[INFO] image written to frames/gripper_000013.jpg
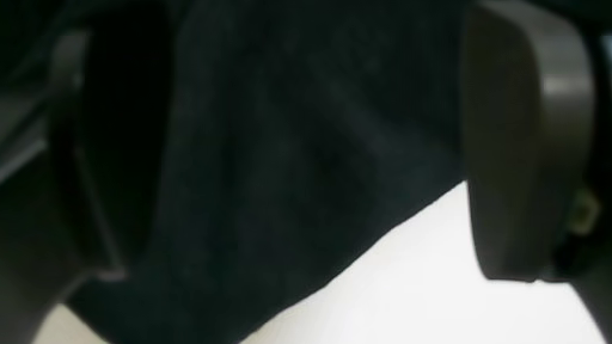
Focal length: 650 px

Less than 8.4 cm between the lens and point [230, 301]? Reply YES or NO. NO
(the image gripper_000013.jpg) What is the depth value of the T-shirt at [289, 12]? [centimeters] 19.6
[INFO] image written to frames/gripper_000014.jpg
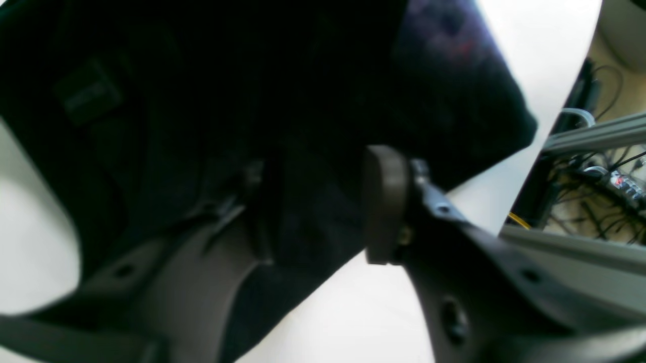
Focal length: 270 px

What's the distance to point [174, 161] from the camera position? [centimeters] 17.1
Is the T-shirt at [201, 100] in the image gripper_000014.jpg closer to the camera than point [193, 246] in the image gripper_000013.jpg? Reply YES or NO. YES
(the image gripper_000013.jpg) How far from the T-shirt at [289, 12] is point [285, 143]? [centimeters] 4.0
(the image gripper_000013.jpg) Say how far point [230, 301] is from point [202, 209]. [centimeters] 2.9
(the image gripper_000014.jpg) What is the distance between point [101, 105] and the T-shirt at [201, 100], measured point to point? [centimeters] 5.9
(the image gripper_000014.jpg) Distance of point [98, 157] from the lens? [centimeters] 16.9
